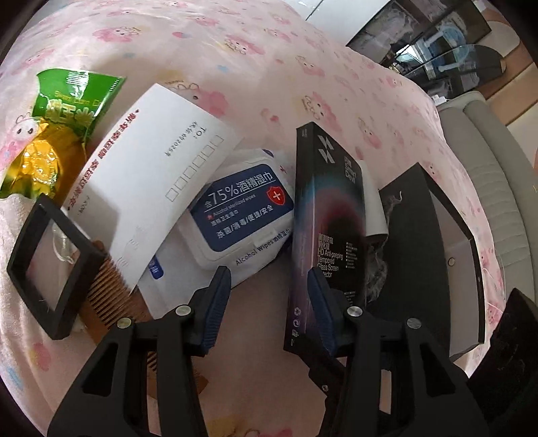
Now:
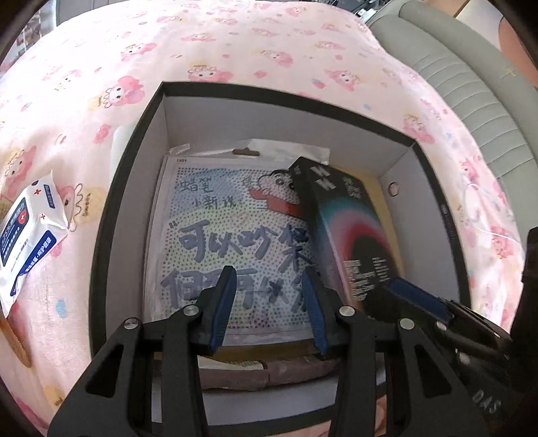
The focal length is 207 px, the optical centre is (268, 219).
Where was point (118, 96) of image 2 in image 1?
[321, 113]
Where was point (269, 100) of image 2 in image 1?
[441, 200]
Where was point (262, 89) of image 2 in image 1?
[444, 194]
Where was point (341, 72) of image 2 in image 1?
[430, 164]
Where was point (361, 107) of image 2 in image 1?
hidden
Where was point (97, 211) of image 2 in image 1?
hidden
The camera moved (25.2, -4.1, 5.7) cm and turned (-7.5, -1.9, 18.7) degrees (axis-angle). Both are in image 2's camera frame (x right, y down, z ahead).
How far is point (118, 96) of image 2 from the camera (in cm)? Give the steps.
Same point in image 1: (321, 113)
Lens distortion: too large to triangulate
Estimated depth ≈ 20.6 cm
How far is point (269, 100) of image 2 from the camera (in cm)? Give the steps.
Same point in image 1: (441, 200)
Lens distortion: too large to triangulate
Estimated depth ≈ 16.3 cm
